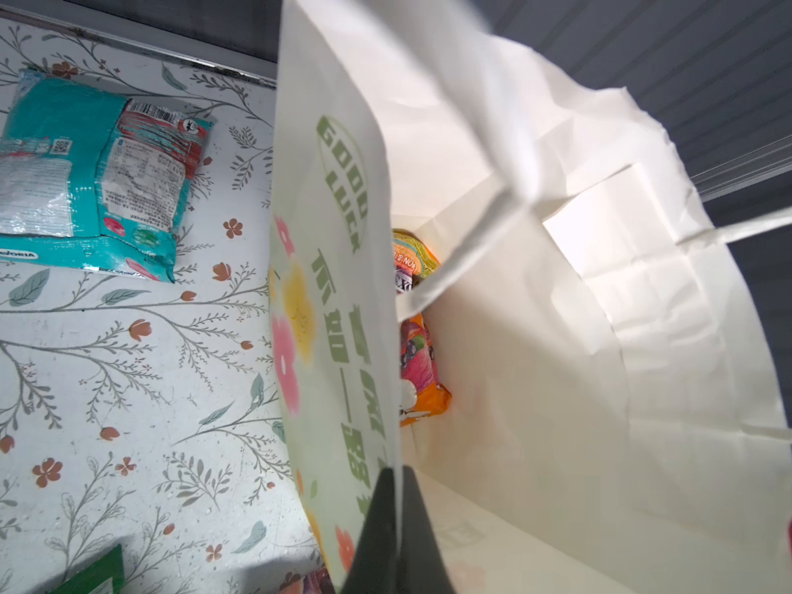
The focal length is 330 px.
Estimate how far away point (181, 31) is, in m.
0.34
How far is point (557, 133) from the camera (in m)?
0.13
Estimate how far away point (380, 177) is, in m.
0.07
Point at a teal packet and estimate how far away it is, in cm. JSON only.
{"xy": [89, 178], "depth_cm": 23.6}
